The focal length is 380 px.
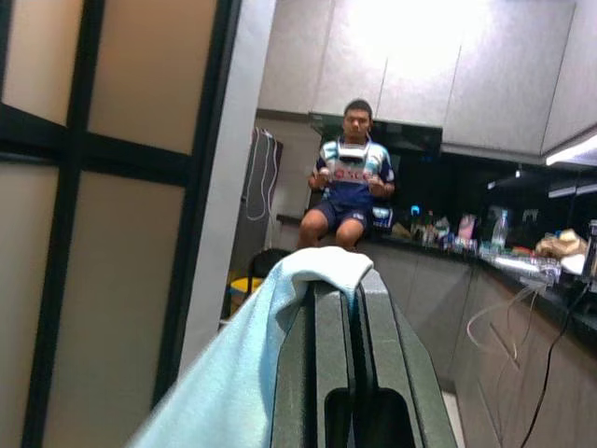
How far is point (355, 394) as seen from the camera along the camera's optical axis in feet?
0.231

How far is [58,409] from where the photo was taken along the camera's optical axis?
855 millimetres

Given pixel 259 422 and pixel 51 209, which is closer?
pixel 259 422

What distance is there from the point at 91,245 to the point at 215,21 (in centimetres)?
67.6

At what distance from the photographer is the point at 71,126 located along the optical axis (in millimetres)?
808

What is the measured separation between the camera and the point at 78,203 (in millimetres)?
834

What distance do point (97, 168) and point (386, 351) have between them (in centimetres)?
92.5

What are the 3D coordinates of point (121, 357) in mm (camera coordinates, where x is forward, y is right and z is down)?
(944, -446, 347)

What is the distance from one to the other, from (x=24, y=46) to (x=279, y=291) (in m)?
0.828

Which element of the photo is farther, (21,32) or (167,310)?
(167,310)

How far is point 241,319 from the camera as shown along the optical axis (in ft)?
0.334

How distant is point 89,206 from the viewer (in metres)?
0.849

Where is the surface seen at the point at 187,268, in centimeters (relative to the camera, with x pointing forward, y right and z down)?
(108.4, -32.0, 14.0)

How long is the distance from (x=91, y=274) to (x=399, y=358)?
94.5 centimetres

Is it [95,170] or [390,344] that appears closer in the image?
[390,344]

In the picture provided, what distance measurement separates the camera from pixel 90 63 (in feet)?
2.671

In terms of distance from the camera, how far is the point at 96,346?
0.891 m
